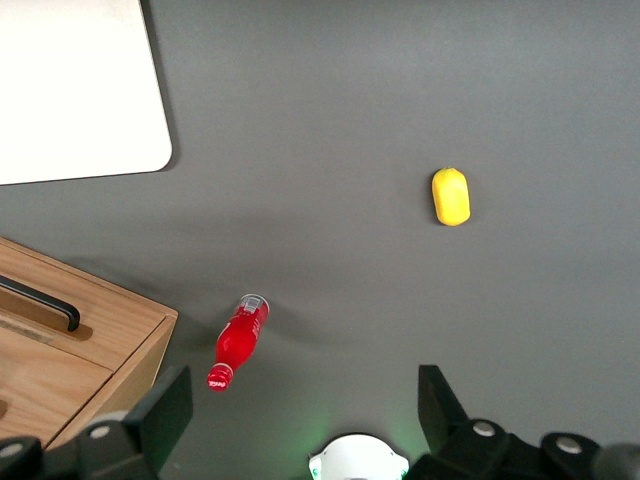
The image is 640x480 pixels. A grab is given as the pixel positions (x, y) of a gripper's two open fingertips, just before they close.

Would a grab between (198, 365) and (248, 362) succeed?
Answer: Yes

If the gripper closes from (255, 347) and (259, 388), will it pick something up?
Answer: No

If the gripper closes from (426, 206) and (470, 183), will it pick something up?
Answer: Yes

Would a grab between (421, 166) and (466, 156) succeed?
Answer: No

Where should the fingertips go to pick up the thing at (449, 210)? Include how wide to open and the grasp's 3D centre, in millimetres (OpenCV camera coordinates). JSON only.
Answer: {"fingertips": [[425, 200], [470, 191]], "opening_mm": 62, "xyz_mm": [173, -63, 542]}

